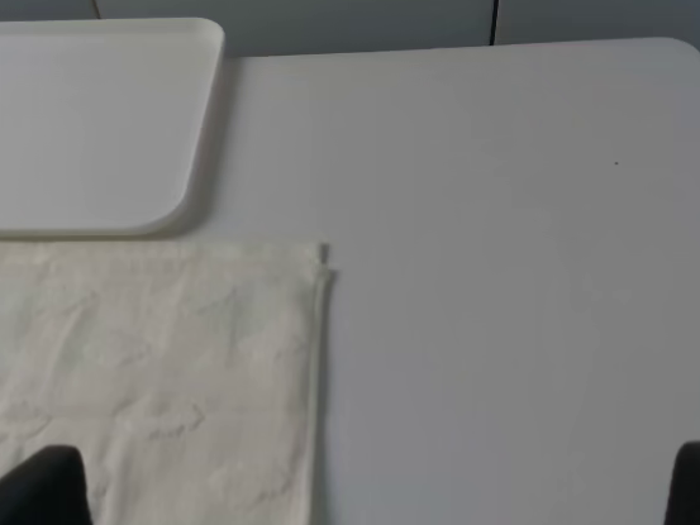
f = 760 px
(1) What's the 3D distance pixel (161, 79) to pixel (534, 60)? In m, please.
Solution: 0.310 m
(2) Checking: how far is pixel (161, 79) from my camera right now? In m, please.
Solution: 0.642 m
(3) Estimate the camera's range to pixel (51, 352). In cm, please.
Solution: 45.1 cm
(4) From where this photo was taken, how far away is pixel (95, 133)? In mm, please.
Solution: 597 mm
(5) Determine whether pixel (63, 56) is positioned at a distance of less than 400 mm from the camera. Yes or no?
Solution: no
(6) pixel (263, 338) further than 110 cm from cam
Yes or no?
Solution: no
